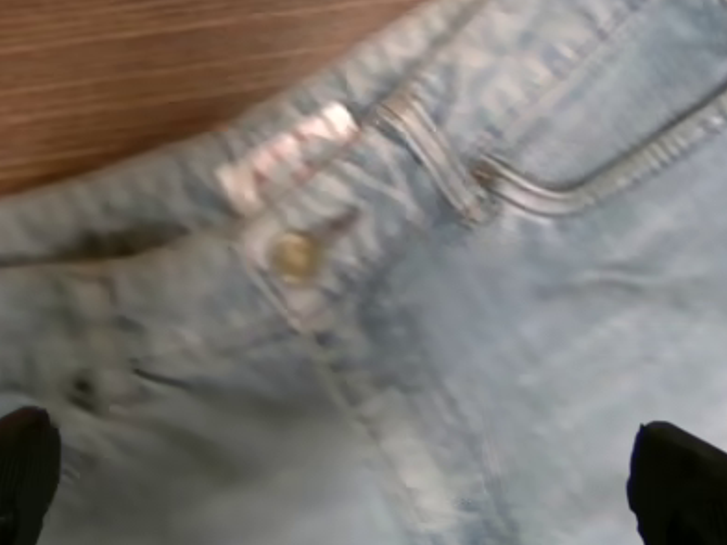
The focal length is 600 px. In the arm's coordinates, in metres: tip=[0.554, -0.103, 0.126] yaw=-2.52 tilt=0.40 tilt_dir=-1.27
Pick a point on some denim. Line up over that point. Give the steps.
Denim: pixel (620, 253)
Where the gripper would land: (300, 295)
Gap right in the image ≈ 0.124 m
Gap up in the image ≈ 0.016 m
Image right, in the arm's axes = (cos(yaw), sin(yaw)) = (cos(-2.52), sin(-2.52)) = (-0.813, -0.582)
Image up, in the arm's axes = (-sin(yaw), cos(yaw)) = (0.582, -0.813)
Move = gap right · image right + gap up · image up = 0.124 · (-0.813, -0.582) + 0.016 · (0.582, -0.813) = (-0.091, -0.085) m
Goal = tip + move = (0.554, -0.103) + (-0.091, -0.085) = (0.463, -0.188) m
Distance to move = √((-0.091)² + (-0.085)²) = 0.125 m
Lined up already (within 0.02 m)? 0.125 ≥ 0.02, so no
